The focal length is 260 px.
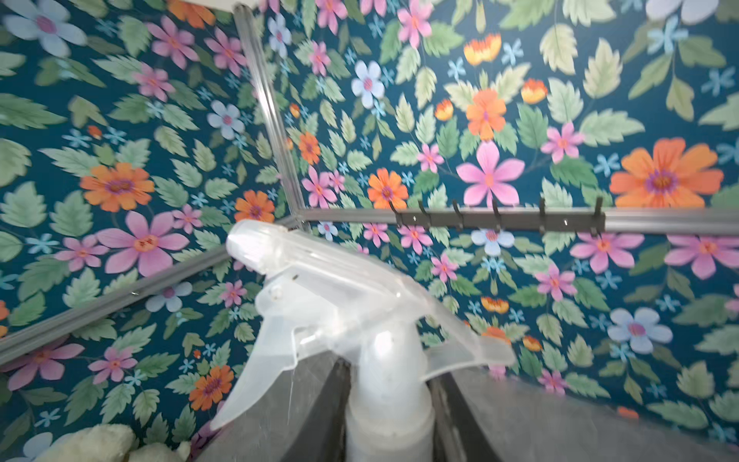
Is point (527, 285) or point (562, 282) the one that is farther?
point (527, 285)

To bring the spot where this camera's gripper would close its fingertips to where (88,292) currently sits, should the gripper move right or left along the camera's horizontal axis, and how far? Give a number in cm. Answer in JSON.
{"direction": "left", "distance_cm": 55.9}

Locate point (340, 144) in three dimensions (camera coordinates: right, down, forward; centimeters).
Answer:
(-10.6, -19.9, 68.2)

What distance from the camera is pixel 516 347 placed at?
2.002 ft

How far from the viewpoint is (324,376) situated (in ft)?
2.407

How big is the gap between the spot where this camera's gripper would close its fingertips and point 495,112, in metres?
0.474

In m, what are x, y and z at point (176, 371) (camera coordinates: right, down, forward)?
(-0.488, 0.323, 0.614)

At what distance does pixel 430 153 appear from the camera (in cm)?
55.0

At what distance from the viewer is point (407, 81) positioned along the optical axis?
52.7cm

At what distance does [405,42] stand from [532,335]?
2.088 feet

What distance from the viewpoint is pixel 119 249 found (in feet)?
1.736

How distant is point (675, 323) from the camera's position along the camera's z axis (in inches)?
17.02

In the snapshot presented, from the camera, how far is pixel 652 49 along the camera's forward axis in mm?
333

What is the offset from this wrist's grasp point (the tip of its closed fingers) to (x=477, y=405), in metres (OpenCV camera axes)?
(0.217, 0.330, 0.492)

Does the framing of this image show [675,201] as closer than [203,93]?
Yes

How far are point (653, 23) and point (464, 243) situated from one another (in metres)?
0.416

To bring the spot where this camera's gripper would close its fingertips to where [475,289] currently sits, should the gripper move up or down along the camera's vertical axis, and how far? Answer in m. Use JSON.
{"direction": "down", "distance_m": 0.093}

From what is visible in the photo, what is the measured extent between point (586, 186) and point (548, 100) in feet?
0.474

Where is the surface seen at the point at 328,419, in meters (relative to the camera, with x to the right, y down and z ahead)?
(-0.014, 0.046, 0.066)

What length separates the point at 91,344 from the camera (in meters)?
0.502

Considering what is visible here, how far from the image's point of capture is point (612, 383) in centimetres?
52.1

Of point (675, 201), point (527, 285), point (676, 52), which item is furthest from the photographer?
point (527, 285)

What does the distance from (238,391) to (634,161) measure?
0.533m

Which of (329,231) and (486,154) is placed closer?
(486,154)

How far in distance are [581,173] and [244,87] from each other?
0.835 meters

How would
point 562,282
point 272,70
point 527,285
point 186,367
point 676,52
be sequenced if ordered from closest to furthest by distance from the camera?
1. point 676,52
2. point 562,282
3. point 527,285
4. point 186,367
5. point 272,70

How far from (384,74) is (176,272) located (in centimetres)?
62.0
